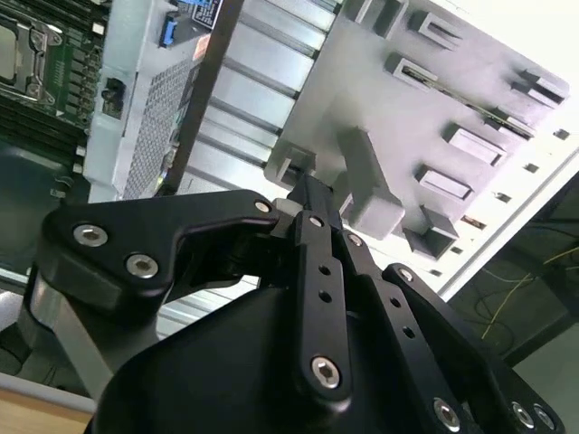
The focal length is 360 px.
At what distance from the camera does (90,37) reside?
29.8cm

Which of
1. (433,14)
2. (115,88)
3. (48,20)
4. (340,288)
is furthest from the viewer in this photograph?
(48,20)

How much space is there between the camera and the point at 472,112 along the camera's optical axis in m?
0.332

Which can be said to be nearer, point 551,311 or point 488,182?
point 488,182

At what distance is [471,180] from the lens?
1.209 feet

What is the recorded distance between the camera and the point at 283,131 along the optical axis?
35.1cm

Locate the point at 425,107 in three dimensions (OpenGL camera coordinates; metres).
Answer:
(0.128, 0.100, -0.331)

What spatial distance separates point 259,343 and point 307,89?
0.292 meters

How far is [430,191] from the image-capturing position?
0.376 metres

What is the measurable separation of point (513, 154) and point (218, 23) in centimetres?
30.3

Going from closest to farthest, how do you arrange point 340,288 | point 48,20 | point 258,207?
1. point 340,288
2. point 258,207
3. point 48,20

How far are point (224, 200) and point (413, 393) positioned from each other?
2.83 inches

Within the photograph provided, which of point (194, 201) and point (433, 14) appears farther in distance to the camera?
point (433, 14)

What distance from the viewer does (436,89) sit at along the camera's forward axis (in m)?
0.321

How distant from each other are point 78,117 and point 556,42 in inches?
17.06

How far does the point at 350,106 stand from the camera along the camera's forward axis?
1.097 feet

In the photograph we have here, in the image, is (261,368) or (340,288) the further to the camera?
(340,288)

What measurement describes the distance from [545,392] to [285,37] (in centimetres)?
207.2

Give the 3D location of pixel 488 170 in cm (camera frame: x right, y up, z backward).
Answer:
(20.4, 4.5, -36.2)

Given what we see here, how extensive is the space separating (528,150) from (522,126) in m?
0.060

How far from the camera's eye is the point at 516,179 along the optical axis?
14.72 inches

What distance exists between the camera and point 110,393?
5.5cm

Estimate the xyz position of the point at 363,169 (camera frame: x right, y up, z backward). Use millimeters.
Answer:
(59, 35, -283)
